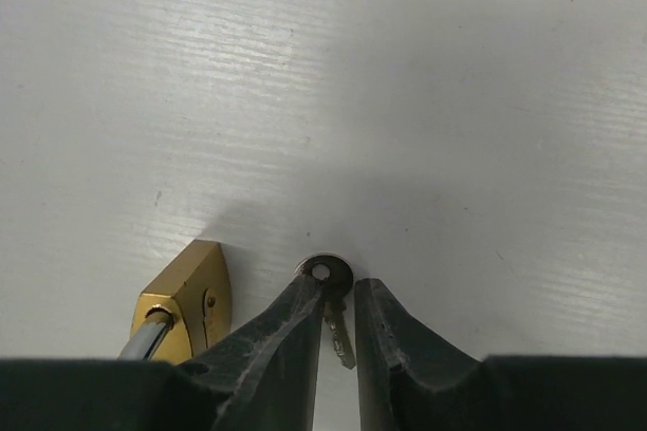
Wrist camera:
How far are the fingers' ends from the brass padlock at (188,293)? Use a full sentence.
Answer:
The distance from the fingertips to the brass padlock at (188,293) is 0.049 m.
